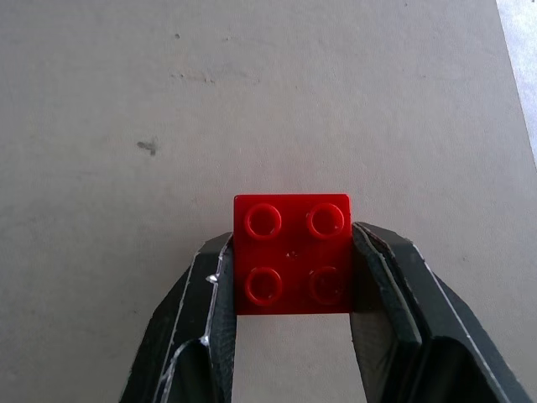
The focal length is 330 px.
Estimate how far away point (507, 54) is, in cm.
16.3
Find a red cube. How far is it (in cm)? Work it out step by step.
Location: (291, 238)
Endpoints: (292, 195), (293, 313)
Size in the image = √((293 - 292)² + (313 - 195)²) = 118 px
Physical size ≈ 3.0 cm
Depth = focal length × physical size / size in the image = 330 × 3.0 / 118 = 8.4 cm
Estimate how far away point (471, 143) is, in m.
0.149
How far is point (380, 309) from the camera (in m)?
0.063
